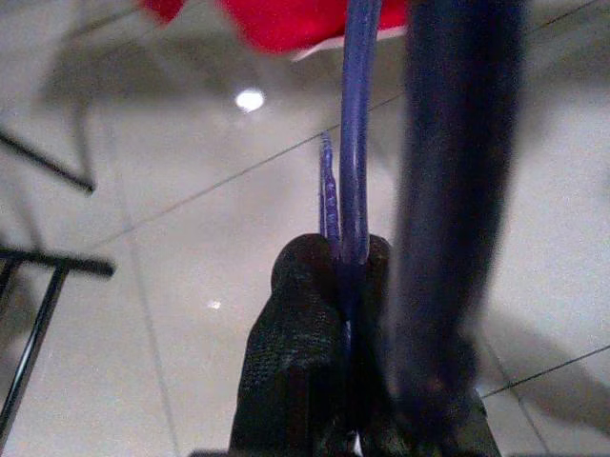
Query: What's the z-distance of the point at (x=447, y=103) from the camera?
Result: Close to 3.0 inches.
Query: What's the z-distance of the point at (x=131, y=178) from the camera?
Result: Close to 36.2 inches.
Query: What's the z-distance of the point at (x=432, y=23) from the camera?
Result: Close to 2.9 inches.
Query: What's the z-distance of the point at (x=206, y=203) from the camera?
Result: Close to 33.3 inches.
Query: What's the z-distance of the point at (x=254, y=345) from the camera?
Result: Close to 2.5 inches.
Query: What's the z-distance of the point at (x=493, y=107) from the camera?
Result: Close to 2.9 inches.
